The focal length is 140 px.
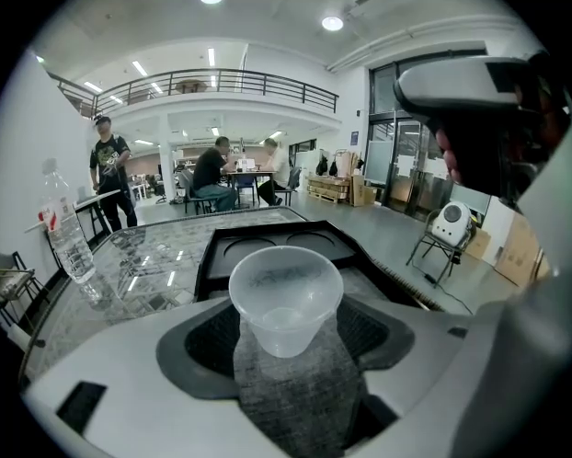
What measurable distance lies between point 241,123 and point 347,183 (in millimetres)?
3872

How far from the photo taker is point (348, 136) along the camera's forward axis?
145.09 inches

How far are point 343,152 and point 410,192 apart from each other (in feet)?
7.63

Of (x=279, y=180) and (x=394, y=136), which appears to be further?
(x=394, y=136)

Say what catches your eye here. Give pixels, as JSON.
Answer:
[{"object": "clear cup", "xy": [285, 299]}]

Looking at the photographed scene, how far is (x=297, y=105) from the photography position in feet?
10.12

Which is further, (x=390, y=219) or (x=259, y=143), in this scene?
(x=259, y=143)

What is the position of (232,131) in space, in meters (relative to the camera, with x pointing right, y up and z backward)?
(-2.037, 3.717, -4.442)

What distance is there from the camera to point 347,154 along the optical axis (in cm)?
359.3

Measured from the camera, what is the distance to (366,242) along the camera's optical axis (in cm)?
163.6

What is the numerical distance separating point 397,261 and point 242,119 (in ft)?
16.31

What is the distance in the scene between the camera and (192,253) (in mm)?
230

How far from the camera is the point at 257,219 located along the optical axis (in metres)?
0.39

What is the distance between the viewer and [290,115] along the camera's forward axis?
127.55 inches

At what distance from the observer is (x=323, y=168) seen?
459.3 cm

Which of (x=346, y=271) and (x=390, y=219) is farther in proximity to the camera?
(x=390, y=219)

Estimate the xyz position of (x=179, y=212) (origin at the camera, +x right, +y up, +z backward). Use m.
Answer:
(-2.089, 0.322, -2.342)

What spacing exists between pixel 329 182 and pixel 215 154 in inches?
103.30
